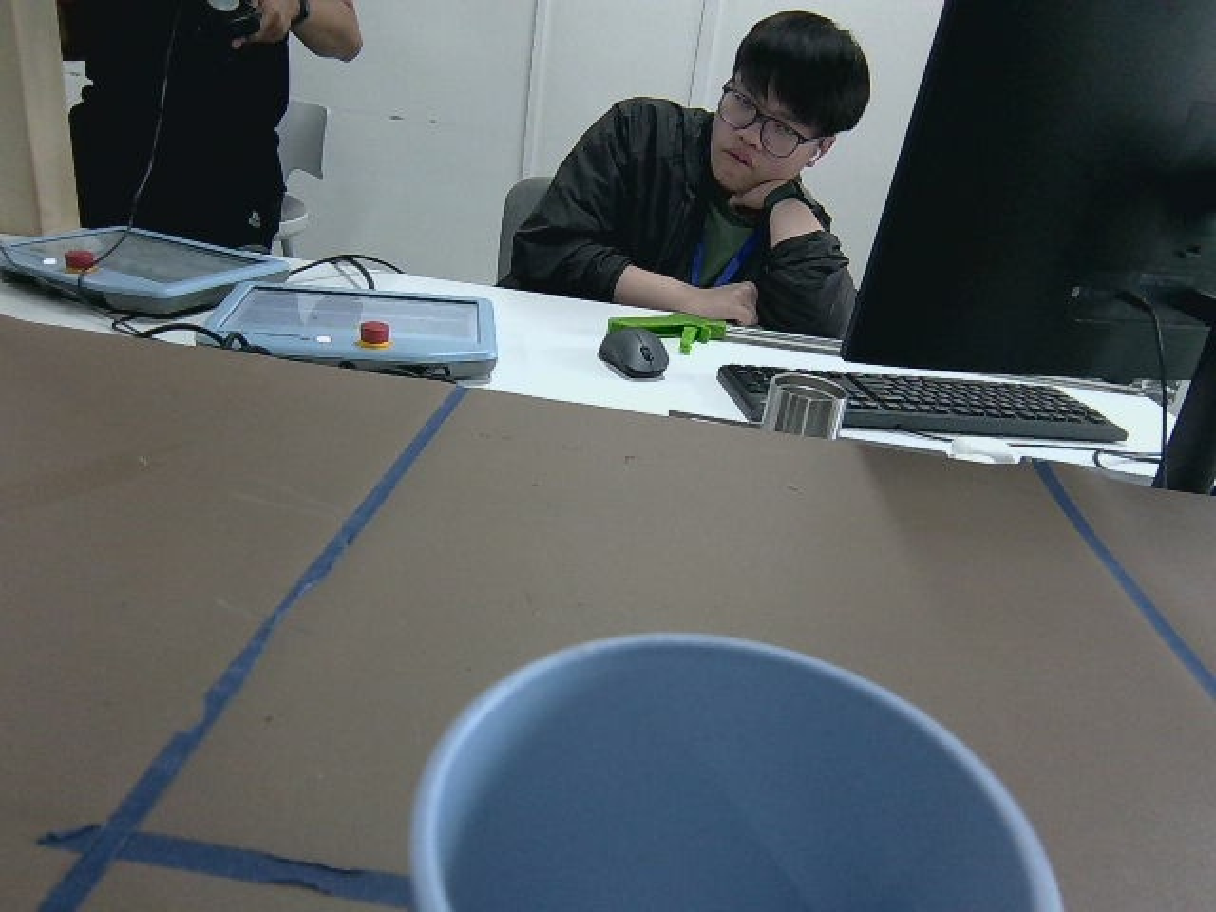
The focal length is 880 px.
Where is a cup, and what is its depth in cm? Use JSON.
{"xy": [804, 403], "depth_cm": 63.5}
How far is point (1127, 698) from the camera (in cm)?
38.0
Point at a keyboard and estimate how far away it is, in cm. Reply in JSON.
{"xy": [884, 399], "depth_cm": 96.5}
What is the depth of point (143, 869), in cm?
24.6
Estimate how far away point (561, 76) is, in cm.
229.4
